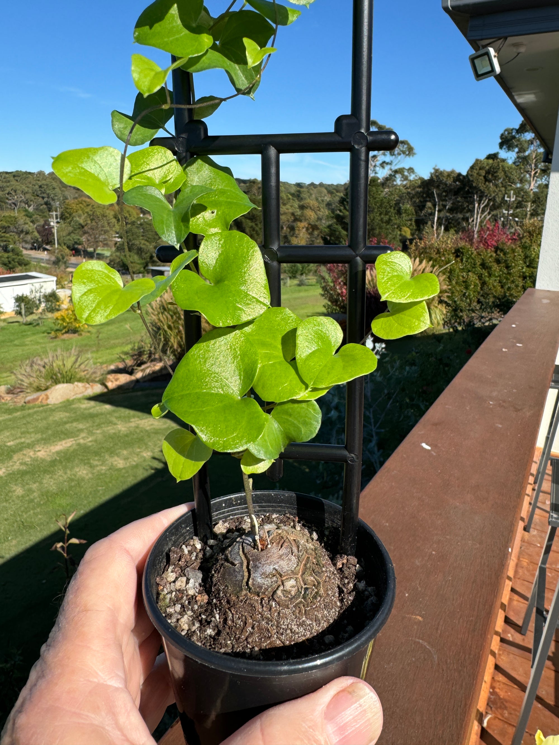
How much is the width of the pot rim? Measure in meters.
Approx. 0.098 metres
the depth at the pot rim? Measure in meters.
Approx. 0.251 metres
